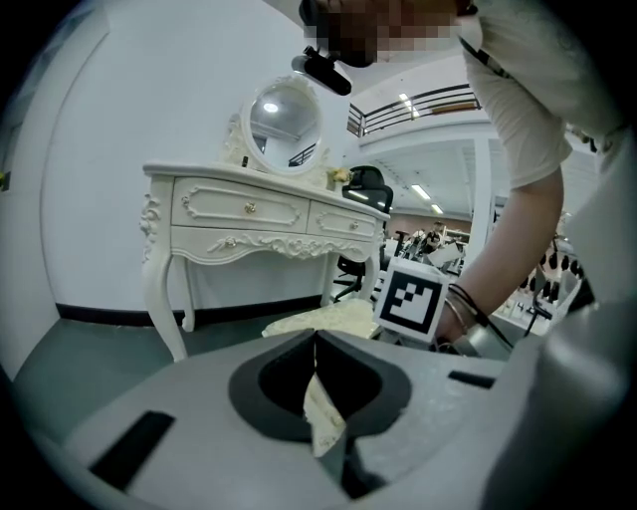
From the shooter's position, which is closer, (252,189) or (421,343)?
(421,343)

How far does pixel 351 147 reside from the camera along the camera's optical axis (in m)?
2.990

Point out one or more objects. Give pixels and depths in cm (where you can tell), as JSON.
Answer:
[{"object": "white carved dressing table", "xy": [259, 215], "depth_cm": 40.0}, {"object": "round mirror", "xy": [284, 117]}, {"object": "seat", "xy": [334, 320], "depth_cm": 35.7}]

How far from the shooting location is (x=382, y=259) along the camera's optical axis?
1134 millimetres

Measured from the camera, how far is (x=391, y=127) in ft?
7.466

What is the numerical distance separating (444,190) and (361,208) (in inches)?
204.19

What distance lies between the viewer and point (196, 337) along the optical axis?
0.613 metres

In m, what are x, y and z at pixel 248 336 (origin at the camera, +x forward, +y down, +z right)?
(0.745, 0.468, -0.395)

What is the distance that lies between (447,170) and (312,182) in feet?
12.827

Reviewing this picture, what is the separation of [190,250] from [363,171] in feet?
3.771

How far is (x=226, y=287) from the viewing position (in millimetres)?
777

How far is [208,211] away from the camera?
311 millimetres

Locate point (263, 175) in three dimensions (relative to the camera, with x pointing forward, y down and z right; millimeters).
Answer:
(361, -208, -145)

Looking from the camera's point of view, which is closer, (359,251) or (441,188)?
(359,251)

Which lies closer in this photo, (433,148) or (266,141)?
(266,141)

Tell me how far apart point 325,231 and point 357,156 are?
3.534 meters

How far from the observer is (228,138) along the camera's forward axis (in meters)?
0.570

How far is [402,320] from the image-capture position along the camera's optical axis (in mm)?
129
